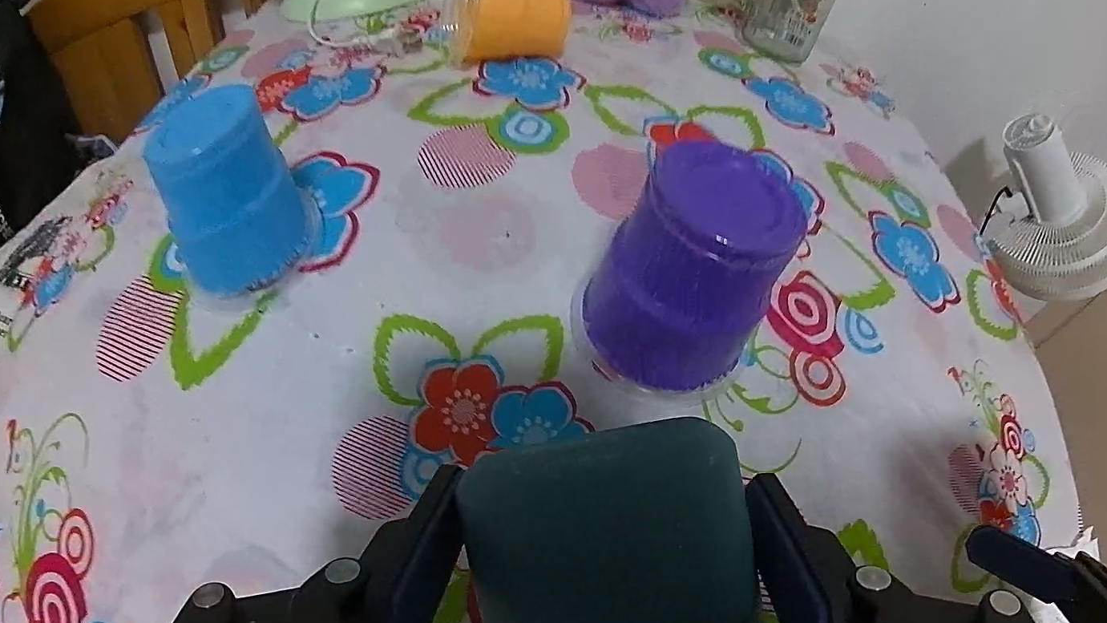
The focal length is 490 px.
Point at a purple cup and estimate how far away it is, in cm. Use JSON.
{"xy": [696, 269], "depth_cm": 14.3}
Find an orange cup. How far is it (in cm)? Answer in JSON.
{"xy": [515, 16], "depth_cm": 27.1}
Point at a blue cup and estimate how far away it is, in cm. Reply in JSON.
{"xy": [227, 196], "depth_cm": 14.1}
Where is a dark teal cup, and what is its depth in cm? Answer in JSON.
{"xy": [616, 605], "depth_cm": 8.7}
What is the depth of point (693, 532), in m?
0.090
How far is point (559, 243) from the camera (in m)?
0.227
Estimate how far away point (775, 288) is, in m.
0.238
